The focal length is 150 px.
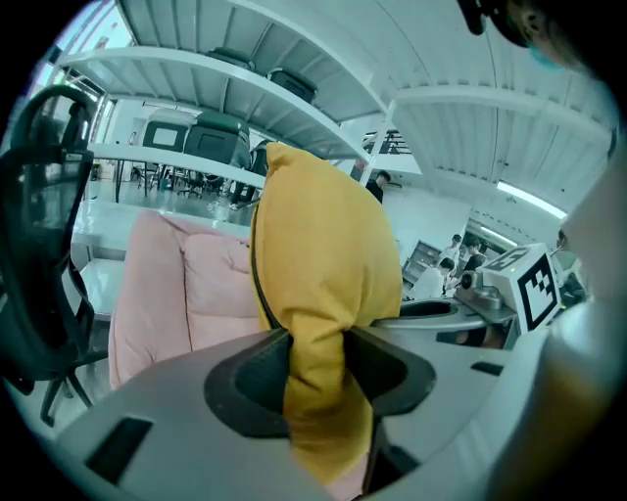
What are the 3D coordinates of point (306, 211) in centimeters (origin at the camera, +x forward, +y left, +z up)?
(10.2, 0.6, 2.8)

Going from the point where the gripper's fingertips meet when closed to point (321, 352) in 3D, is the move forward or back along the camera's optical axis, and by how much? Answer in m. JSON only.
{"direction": "back", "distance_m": 0.025}

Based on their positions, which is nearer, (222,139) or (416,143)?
(222,139)

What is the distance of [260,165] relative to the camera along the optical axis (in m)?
0.711

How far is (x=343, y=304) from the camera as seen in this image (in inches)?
3.80

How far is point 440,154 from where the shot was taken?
1817mm

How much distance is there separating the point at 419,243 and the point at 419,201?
1138 millimetres

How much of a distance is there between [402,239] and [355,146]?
12.087 feet

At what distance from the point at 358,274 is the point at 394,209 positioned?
4.577m

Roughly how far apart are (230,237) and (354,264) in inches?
14.34

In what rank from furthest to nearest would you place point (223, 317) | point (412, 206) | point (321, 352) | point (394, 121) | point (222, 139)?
point (412, 206), point (394, 121), point (222, 139), point (223, 317), point (321, 352)

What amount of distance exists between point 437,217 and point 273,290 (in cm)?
436.4

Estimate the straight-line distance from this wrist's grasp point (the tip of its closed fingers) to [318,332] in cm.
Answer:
2.4

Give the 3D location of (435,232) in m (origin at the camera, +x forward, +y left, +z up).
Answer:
(3.093, -3.012, 0.470)

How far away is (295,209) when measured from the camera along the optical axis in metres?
0.103

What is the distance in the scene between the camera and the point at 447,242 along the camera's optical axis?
9.455 ft

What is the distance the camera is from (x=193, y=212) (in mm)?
2254

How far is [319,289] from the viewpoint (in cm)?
9.4

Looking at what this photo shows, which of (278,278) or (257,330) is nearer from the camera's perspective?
(278,278)

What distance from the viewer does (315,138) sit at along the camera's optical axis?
882 mm

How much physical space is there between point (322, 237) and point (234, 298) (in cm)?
36.7

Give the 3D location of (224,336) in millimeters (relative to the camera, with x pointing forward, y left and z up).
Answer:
(337, 248, -235)

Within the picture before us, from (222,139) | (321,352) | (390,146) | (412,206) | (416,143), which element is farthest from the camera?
(412,206)

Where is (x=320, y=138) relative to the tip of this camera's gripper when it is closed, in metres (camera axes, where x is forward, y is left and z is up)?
(0.750, -0.031, 0.819)

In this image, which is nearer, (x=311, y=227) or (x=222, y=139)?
(x=311, y=227)

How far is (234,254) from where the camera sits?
0.348 m

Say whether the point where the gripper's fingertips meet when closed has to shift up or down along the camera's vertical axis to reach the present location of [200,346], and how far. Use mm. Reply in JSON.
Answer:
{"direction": "down", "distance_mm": 193}
